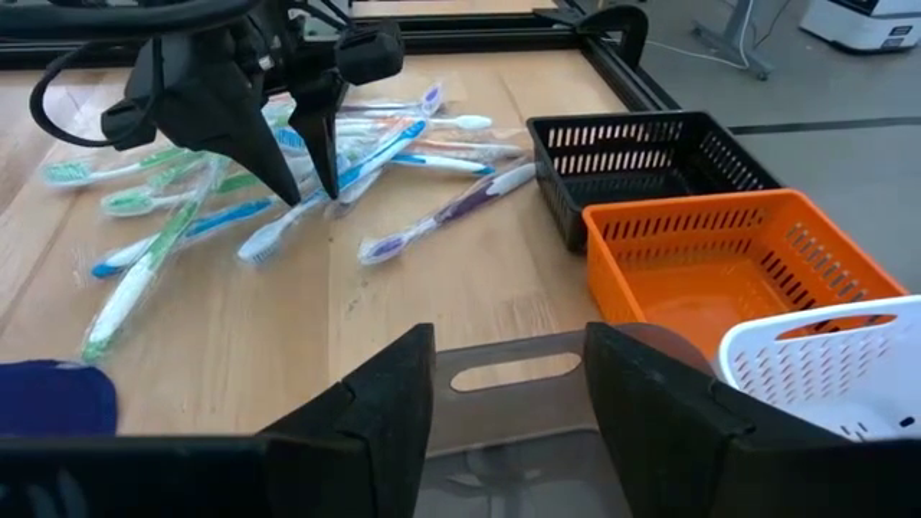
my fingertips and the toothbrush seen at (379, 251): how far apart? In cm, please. approx. 23 cm
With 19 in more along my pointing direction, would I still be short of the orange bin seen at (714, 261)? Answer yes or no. no
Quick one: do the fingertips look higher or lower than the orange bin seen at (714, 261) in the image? lower
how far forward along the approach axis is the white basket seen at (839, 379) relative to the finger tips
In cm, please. approx. 10 cm
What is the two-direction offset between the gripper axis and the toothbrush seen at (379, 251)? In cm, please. 7 cm to the left, 5 cm down
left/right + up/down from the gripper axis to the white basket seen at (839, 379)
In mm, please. 180 mm to the right, 82 mm down
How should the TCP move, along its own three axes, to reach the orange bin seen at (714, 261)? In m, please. 0.16 m to the right, 0.06 m down, 0.21 m forward
